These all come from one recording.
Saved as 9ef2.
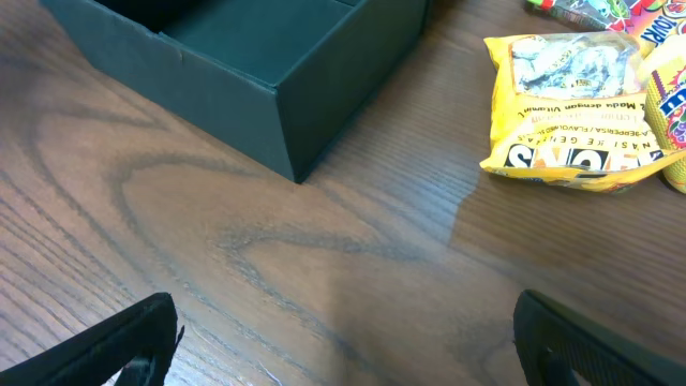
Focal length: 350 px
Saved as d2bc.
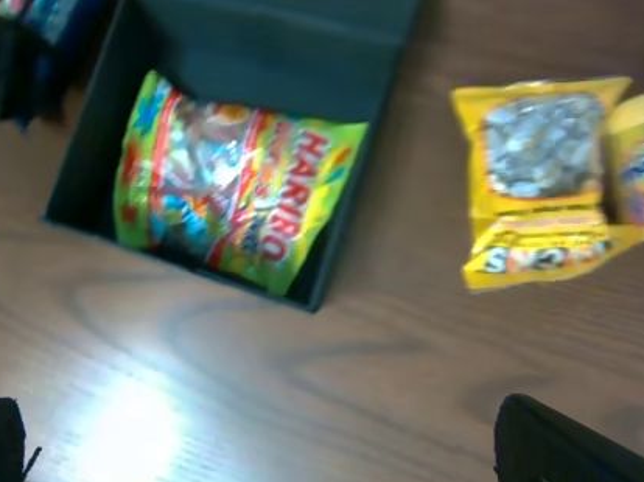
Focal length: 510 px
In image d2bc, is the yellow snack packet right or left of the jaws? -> right
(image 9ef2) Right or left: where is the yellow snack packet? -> right
